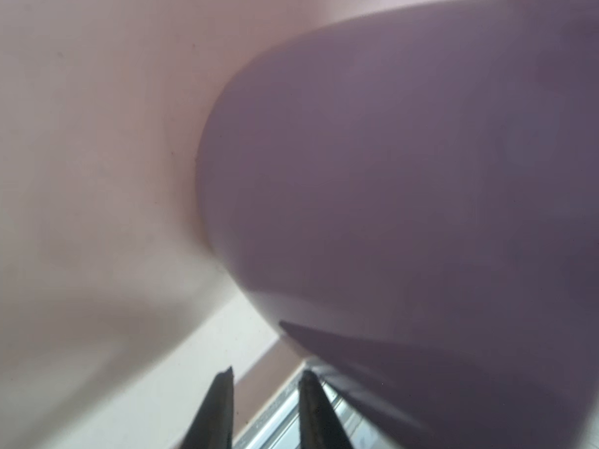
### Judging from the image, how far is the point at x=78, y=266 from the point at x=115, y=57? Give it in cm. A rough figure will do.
5

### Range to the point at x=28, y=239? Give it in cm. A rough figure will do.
7

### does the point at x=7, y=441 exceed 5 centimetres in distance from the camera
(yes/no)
Yes

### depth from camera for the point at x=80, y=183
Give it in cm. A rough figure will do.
7

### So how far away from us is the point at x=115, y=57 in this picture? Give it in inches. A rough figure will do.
3

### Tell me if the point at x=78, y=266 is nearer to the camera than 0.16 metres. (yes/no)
Yes

